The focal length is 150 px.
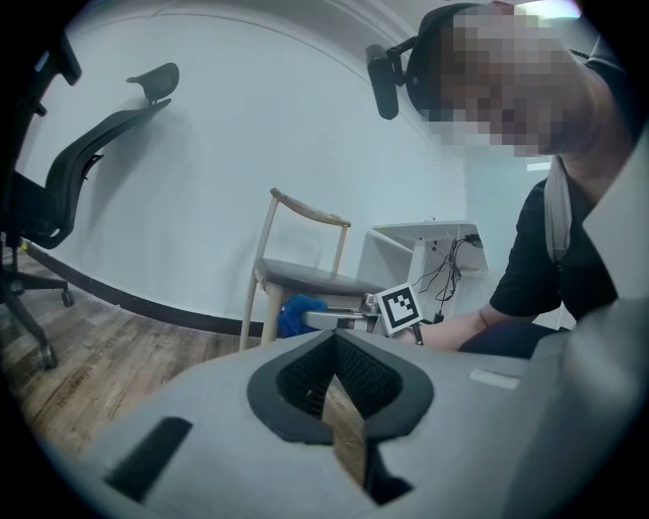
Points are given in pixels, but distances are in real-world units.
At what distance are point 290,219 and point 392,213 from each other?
79.3cm

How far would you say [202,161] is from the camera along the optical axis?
51.9 cm

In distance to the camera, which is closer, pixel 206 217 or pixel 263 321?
pixel 206 217

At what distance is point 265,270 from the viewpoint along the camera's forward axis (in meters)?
0.274

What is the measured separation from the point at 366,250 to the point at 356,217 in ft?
0.769

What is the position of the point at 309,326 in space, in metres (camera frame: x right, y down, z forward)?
(-0.030, 0.111, 0.232)

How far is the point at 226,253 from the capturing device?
2.048 feet

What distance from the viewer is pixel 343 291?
0.315 m

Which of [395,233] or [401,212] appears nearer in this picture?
[395,233]

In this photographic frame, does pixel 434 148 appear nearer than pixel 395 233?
No

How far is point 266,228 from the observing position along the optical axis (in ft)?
1.724

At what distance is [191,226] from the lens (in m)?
0.536

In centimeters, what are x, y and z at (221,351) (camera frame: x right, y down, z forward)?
(-44.1, 38.6, 49.8)

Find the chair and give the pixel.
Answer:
(295, 269)

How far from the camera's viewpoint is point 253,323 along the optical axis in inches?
27.08

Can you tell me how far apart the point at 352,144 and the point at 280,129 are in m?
0.487

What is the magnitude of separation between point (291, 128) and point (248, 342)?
1.158 m

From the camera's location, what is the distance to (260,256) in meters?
0.521
